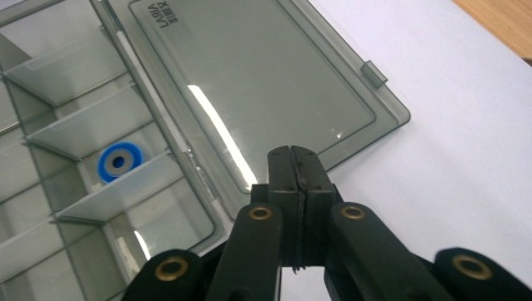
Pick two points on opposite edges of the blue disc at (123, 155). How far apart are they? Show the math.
Actual span ≈ 2.9 cm
Edges: (98, 170), (138, 147)
Apparent span = √((138 - 98)² + (170 - 147)²) = 46 px
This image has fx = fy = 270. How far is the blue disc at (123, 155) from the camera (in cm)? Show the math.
Depth = focal length × actual span / apparent span = 270 × 2.9 / 46 = 17.0 cm
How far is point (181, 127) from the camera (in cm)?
19.0
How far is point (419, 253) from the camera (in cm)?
16.2
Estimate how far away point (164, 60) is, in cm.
20.8
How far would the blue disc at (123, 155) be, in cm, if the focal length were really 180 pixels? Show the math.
Depth = focal length × actual span / apparent span = 180 × 2.9 / 46 = 11.3 cm
